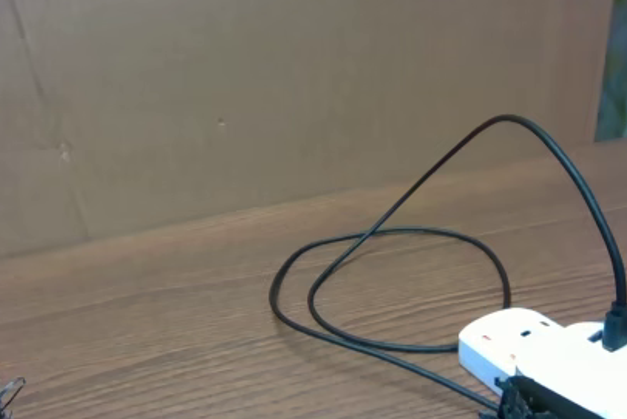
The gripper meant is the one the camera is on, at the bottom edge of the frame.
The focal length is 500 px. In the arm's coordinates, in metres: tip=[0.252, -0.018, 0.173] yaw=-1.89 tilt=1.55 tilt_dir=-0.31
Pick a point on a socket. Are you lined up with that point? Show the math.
Socket: pixel (555, 348)
Going straight down, the gripper lands: below the picture
Offset right in the picture ≈ 0.140 m
Offset up in the picture ≈ 0.142 m
Picture right, in the arm's axes = (cos(yaw), sin(yaw)) = (cos(-1.89), sin(-1.89)) = (-0.314, -0.949)
Picture up, in the arm's axes = (-sin(yaw), cos(yaw)) = (0.949, -0.314)
Move = offset right · picture right + offset up · picture up = 0.140 · (-0.314, -0.949) + 0.142 · (0.949, -0.314) = (0.091, -0.177) m
Target = tip + move = (0.252, -0.018) + (0.091, -0.177) = (0.343, -0.195) m
Length of the move = √(0.091² + (-0.177)²) = 0.199 m
Lined up (within 0.02 m)? 0.199 ≥ 0.02, so no
